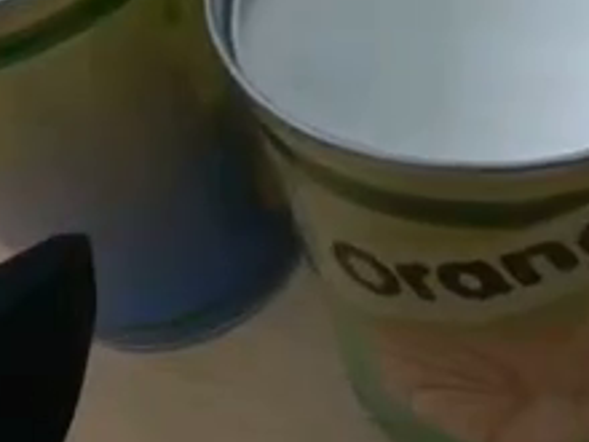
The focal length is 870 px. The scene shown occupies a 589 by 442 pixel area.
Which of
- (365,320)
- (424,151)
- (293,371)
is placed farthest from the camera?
(293,371)

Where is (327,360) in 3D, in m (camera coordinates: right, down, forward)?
(0.007, 0.029, 0.185)

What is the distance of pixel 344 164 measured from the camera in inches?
3.56

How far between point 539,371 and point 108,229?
77mm

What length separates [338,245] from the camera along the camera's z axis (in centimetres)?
10.6

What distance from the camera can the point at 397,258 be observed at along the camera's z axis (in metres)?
0.101

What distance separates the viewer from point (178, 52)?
0.135 m

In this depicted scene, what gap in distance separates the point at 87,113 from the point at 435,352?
6.1cm

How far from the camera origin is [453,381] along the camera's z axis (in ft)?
0.406

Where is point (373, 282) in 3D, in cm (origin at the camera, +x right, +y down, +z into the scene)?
(1.0, 0.7, 10.8)

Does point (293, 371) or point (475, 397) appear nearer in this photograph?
point (475, 397)

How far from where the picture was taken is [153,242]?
16.1 cm

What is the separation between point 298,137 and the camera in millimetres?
92

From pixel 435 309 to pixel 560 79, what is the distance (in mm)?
34

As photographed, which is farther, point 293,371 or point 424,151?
point 293,371

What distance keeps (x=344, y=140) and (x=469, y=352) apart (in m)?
0.041

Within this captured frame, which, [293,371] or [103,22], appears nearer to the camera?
[103,22]

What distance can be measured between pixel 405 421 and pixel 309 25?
0.075 m

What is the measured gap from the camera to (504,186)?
0.085 metres

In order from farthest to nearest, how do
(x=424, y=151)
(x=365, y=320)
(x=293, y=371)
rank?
(x=293, y=371) → (x=365, y=320) → (x=424, y=151)

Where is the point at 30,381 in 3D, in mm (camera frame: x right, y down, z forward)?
(-26, 16, 91)

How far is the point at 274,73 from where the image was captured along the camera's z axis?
9.7 centimetres
